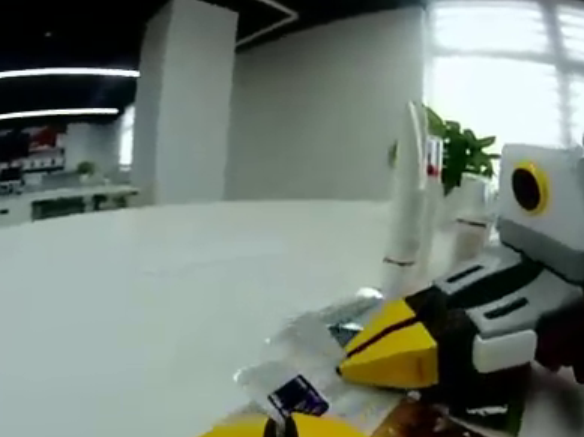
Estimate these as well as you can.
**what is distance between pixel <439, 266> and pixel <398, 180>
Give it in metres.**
0.199 metres

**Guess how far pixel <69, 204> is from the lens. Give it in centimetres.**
224.4 centimetres

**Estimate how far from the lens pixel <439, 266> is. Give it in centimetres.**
40.6 centimetres

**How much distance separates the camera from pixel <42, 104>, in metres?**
3.604 metres

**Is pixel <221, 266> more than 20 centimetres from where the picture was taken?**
yep

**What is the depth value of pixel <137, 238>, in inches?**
18.0 inches

